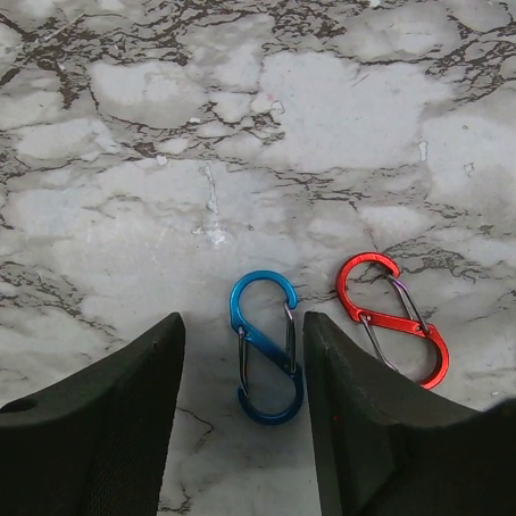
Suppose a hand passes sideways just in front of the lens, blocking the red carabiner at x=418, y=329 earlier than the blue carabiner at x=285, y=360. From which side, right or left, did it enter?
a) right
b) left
a
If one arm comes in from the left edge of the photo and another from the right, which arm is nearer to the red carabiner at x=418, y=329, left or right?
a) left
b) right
b
